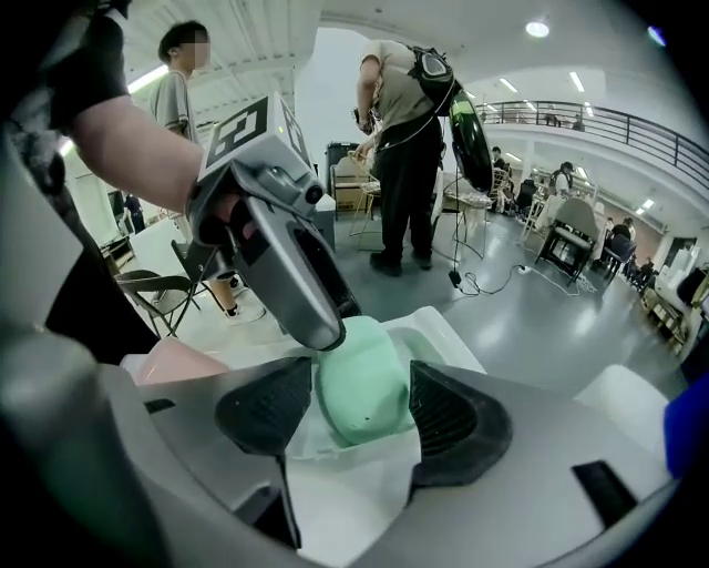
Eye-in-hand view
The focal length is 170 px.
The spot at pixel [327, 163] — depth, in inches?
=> approx. 90.9 inches
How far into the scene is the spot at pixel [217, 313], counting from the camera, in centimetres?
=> approx. 112.7 centimetres
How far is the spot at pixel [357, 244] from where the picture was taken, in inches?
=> approx. 62.1 inches
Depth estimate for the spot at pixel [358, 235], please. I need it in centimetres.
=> approx. 174.7 centimetres
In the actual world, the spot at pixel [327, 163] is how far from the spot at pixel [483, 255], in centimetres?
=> approx. 247.3 centimetres
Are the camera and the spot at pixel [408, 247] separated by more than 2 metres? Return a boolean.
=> false
